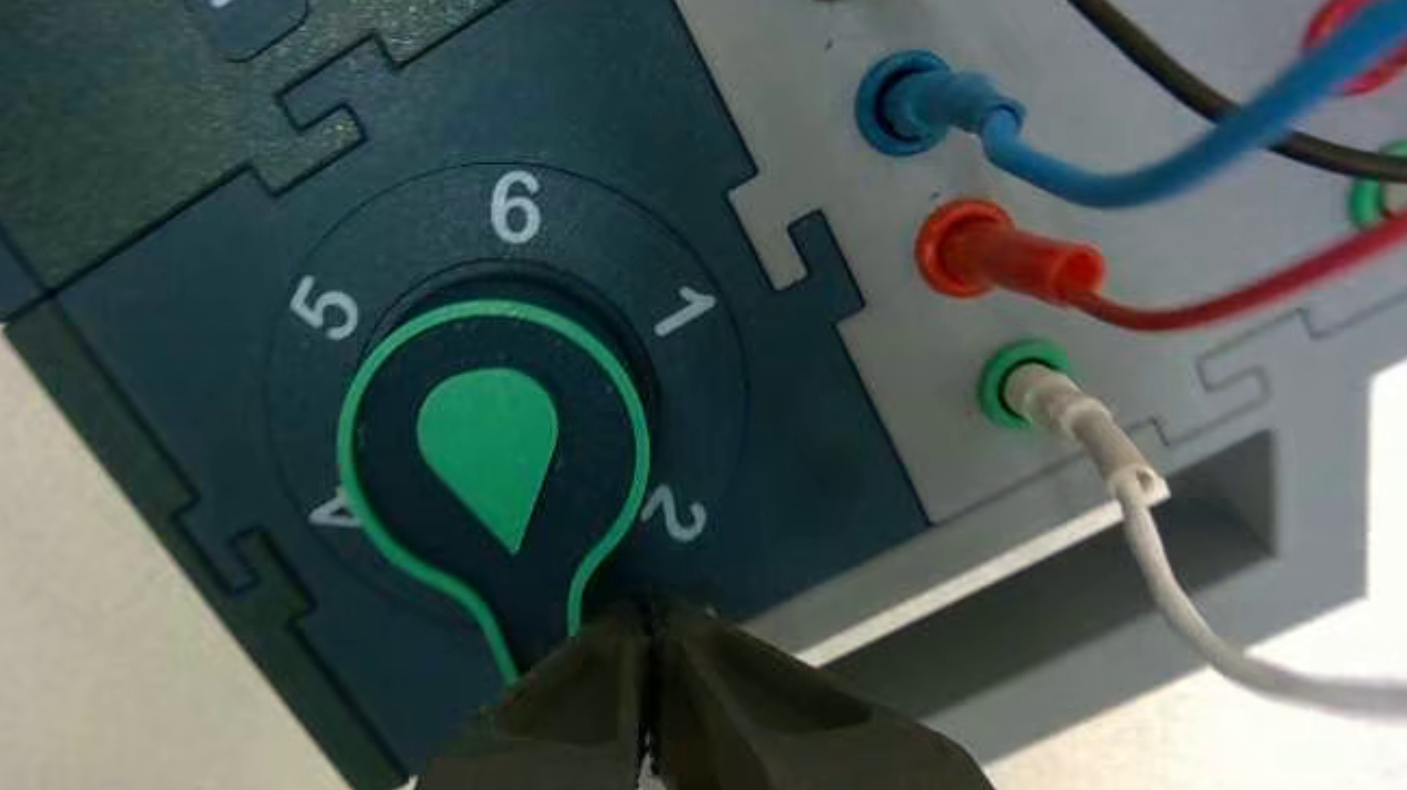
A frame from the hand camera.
1. What width must the gripper clear to close on the knob?
0.042 m
2. At what distance from the camera does the knob appear?
0.121 m
